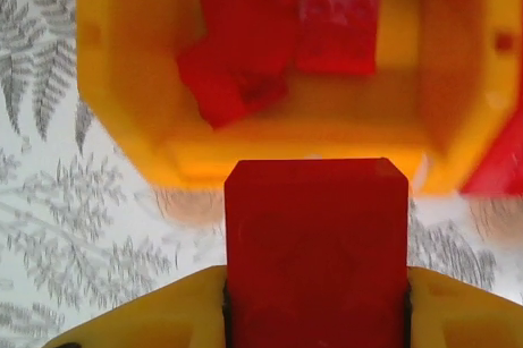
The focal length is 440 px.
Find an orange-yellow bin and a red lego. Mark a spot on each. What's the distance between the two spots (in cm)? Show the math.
Orange-yellow bin: pixel (438, 100), depth ≈ 15.9 cm
Red lego: pixel (318, 226), depth ≈ 7.6 cm
Difference across the image ≈ 5.3 cm
Depth difference = 15.9 − 7.6 = 8.3 cm
Distance = √(difference across the image² + depth difference²) = √(5.3² + 8.3²) = 9.8 cm
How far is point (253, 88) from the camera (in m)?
0.17
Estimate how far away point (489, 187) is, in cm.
16.0
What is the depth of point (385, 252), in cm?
7.7
